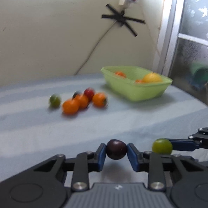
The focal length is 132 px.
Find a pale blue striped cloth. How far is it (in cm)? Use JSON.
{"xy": [27, 132], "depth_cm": 18.1}
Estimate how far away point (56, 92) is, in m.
0.315
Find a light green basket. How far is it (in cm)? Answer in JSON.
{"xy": [132, 89], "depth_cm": 29.9}
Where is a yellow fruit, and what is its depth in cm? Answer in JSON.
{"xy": [152, 77], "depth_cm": 35.2}
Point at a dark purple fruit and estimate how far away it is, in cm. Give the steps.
Location: (116, 149)
Edge pixels: (114, 159), (118, 139)
Size in pixels = sqrt((118 - 114)**2 + (159 - 139)**2) = 20 px
Real size ~ 2.3 cm
Distance = focal length * real size / size in pixels = 132 * 2.3 / 20 = 15.2 cm
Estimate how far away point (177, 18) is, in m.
0.483
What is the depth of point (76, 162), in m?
0.084
